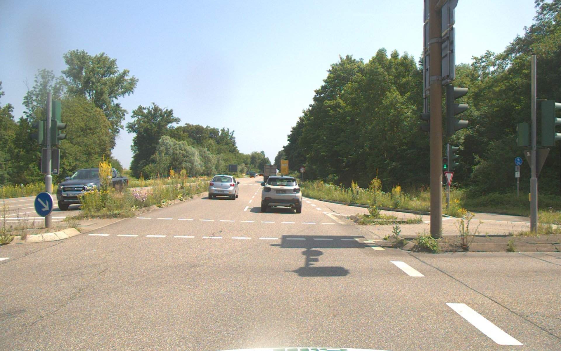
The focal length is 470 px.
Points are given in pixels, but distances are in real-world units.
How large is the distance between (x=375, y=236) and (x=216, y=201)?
16168mm

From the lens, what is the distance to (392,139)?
1472 inches

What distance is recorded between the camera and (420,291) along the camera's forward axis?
6.52 meters

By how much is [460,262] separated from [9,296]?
754 centimetres

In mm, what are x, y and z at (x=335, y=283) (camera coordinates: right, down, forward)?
(754, 1578, 7043)

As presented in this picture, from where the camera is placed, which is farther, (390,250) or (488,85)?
(488,85)

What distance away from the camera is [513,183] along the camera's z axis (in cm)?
2838

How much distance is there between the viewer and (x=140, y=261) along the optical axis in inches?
334

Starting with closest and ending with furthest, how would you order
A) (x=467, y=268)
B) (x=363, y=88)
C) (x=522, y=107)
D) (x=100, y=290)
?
(x=100, y=290) < (x=467, y=268) < (x=522, y=107) < (x=363, y=88)

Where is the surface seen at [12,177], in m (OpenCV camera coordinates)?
(-37.37, 0.57, 64.75)

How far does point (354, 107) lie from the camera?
43372 mm

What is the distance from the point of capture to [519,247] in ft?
34.2

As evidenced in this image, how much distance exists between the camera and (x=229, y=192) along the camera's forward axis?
2798 cm

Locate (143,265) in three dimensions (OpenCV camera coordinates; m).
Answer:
(-2.41, 1.51, 8.06)

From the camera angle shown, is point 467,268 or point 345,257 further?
point 345,257

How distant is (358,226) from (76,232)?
8654 mm

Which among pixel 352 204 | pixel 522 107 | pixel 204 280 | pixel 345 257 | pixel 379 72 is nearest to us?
pixel 204 280

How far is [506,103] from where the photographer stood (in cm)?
3528

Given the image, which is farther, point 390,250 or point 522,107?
point 522,107

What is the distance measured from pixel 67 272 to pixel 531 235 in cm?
1053

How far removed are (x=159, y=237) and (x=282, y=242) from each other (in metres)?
3.06

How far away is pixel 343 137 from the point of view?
1731 inches

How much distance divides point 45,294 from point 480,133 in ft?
123
